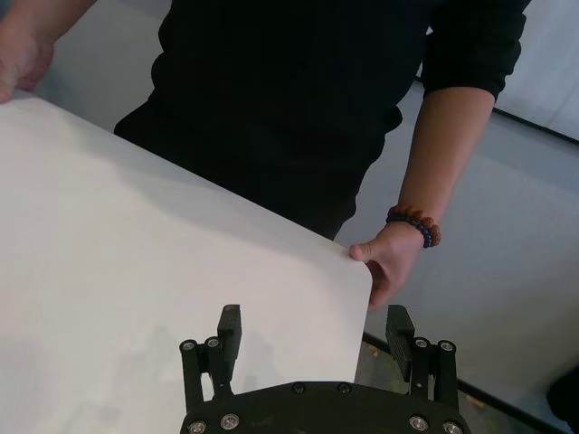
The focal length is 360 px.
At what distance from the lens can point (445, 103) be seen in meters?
0.481

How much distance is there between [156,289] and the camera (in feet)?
0.951

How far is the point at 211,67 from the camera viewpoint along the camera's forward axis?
445 mm

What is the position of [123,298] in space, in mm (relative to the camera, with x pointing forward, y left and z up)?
(271, 127, -61)

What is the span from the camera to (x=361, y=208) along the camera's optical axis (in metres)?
1.324

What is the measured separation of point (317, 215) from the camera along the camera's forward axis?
0.562 m

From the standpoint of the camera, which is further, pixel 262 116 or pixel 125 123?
pixel 125 123

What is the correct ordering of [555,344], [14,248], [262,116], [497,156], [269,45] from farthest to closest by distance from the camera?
[555,344]
[497,156]
[262,116]
[269,45]
[14,248]

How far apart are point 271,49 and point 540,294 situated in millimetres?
1290

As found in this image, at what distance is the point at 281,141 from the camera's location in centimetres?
47.4

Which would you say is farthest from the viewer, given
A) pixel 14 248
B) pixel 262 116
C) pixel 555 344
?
pixel 555 344

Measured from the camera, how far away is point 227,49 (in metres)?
0.429

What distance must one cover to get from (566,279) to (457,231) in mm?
384

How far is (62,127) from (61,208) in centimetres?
19.5

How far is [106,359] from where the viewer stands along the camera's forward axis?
226 millimetres

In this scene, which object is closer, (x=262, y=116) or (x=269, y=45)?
(x=269, y=45)

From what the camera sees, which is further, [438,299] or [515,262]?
[438,299]

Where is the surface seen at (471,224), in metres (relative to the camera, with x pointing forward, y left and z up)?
(1.213, -0.623, -0.019)

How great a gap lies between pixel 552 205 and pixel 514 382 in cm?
73.7

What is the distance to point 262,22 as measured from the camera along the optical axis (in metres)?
0.402

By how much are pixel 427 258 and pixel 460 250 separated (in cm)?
11.4

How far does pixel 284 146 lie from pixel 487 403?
4.897 ft

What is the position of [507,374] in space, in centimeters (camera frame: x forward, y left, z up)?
(138.0, -85.0, -60.9)
